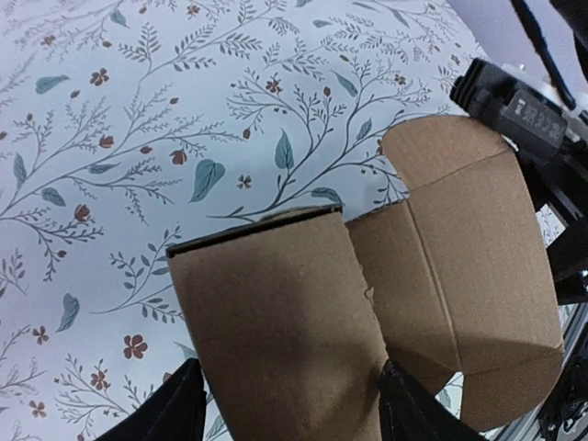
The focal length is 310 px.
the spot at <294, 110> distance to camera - 0.240 metres.
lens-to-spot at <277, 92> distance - 0.240 metres.
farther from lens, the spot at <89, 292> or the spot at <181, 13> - The spot at <181, 13>.
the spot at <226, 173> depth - 0.213 metres.
